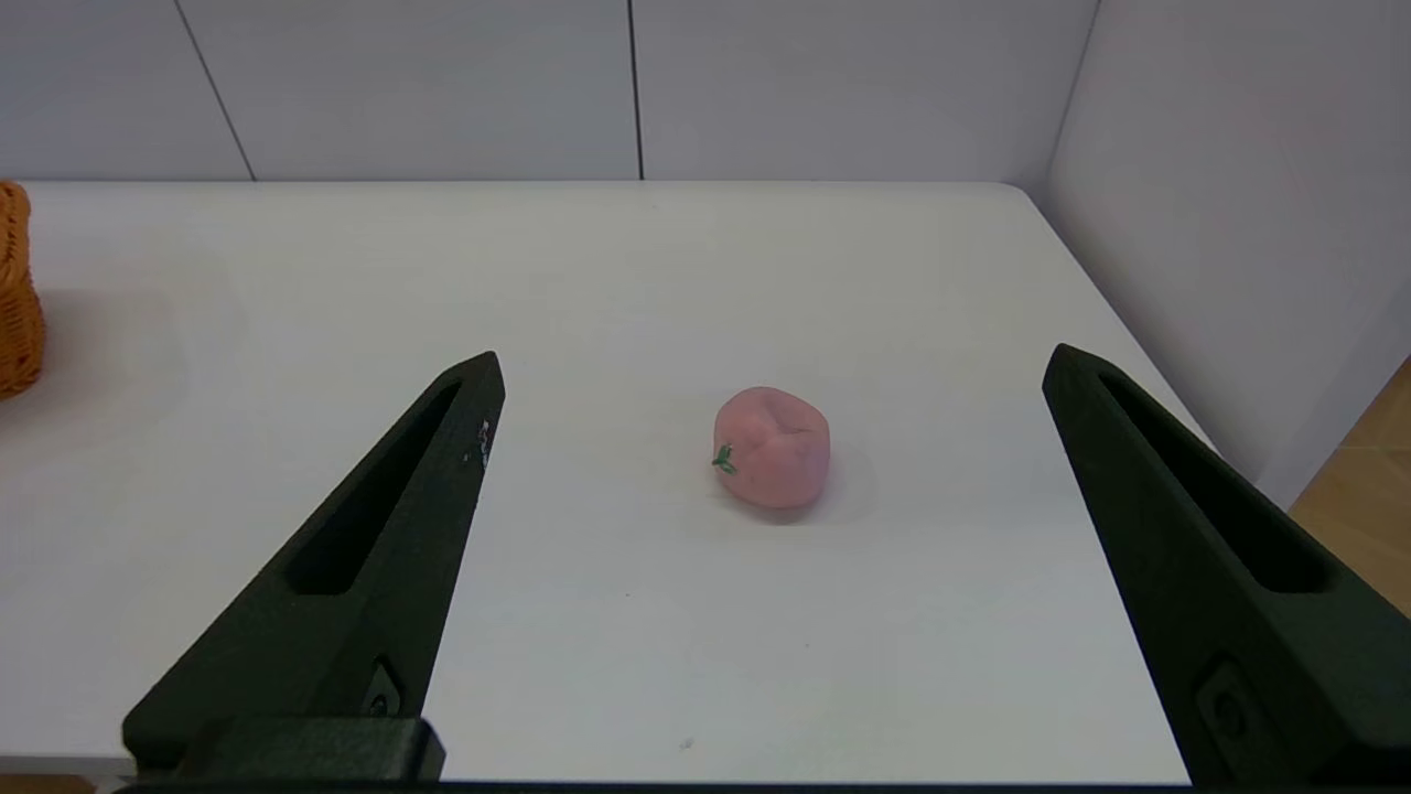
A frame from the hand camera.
### Teleop here, how wide is the peach at (772, 447) so I can set the jaws?
1. 0.05 m 2. 0.03 m
1.

